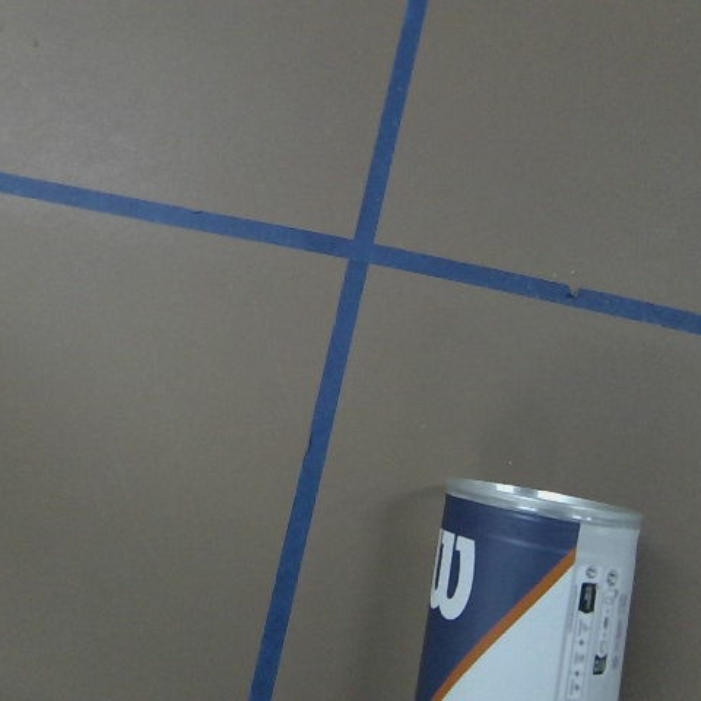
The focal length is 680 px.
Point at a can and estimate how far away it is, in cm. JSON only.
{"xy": [533, 562], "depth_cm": 24.2}
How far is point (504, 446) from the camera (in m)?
0.316
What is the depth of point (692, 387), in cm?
31.8
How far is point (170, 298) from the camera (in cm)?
32.8
